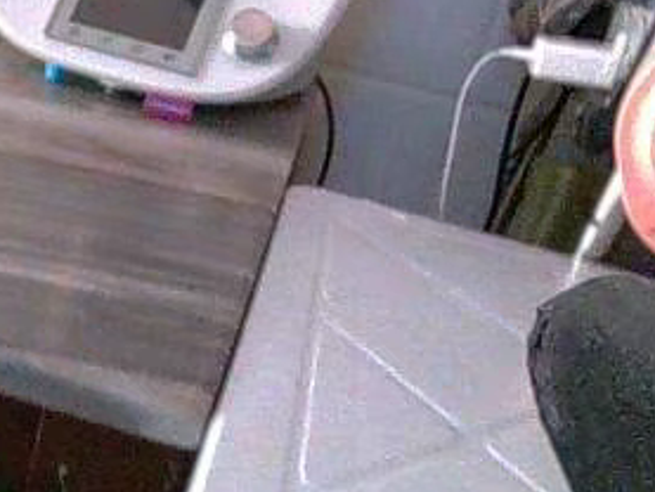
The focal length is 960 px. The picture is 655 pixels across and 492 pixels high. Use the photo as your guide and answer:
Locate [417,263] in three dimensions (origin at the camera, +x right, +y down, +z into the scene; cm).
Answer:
(4.6, 0.9, 53.7)

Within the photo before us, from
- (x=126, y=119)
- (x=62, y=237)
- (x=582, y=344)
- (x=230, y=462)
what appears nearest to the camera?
(x=582, y=344)

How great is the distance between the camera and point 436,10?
0.916 metres

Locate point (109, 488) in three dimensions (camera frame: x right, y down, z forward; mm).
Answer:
(-81, 90, 348)

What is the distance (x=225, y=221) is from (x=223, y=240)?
30 millimetres

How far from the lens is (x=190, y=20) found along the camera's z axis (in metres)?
0.686

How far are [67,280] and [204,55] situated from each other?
0.330 meters

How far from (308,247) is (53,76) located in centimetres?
28.6

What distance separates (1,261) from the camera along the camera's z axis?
0.381 meters

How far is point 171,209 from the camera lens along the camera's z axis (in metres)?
0.495

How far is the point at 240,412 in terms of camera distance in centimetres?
32.9

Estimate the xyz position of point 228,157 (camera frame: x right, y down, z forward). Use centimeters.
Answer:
(-6.6, -5.8, 62.1)

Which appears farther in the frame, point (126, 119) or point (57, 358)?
point (126, 119)

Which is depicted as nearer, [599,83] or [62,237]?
[62,237]

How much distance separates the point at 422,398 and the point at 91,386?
130 mm

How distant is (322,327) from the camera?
416 millimetres

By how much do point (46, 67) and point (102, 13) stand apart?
6.0cm

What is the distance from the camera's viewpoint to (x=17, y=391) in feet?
1.078

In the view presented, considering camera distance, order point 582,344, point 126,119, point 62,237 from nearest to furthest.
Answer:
1. point 582,344
2. point 62,237
3. point 126,119

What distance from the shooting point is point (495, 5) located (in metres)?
0.913

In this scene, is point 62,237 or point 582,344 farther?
point 62,237

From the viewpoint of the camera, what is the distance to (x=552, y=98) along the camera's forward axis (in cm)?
83.0

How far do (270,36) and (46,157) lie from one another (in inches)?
8.54
